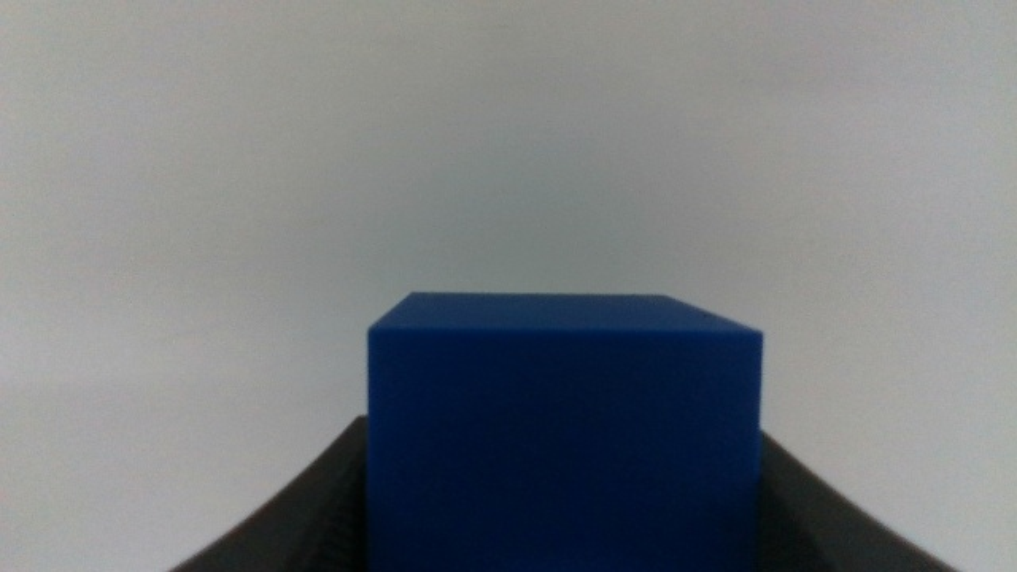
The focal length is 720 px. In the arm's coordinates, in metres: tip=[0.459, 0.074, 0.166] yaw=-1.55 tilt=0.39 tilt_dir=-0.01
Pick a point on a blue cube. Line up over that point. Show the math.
Blue cube: at (566, 429)
Where the gripper would land: (548, 475)
Offset right in the image ≈ 0.002 m
Offset up in the image ≈ 0.008 m
Image right, in the arm's axes = (cos(yaw), sin(yaw)) = (cos(-1.55), sin(-1.55)) = (0.021, -1.000)
Image up, in the arm's axes = (-sin(yaw), cos(yaw)) = (1.000, 0.021)
Move = offset right · image right + offset up · image up = 0.002 · (0.021, -1.000) + 0.008 · (1.000, 0.021) = (0.008, -0.002) m
Target = tip + move = (0.459, 0.074) + (0.008, -0.002) = (0.467, 0.072) m
Distance to move = √(0.008² + (-0.002)²) = 0.008 m
Lined up to begin with (within 0.02 m)? 0.008 < 0.02, so yes
